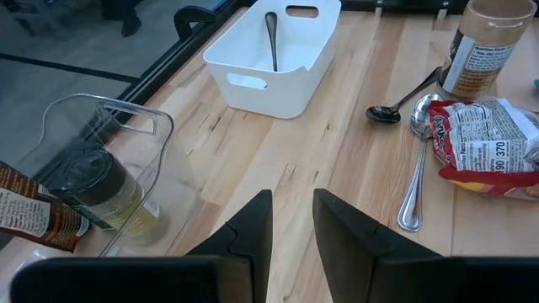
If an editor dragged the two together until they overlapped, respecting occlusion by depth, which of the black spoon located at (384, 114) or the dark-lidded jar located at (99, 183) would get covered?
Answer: the black spoon
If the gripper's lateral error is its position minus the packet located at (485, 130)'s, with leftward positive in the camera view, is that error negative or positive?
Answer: positive
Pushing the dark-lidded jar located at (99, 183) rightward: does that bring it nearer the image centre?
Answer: yes
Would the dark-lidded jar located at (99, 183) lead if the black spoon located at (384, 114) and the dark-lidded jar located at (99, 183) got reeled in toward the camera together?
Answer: yes
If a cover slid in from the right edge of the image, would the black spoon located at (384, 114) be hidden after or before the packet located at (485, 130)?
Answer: after
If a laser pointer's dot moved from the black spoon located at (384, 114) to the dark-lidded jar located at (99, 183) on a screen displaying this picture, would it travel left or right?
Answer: left
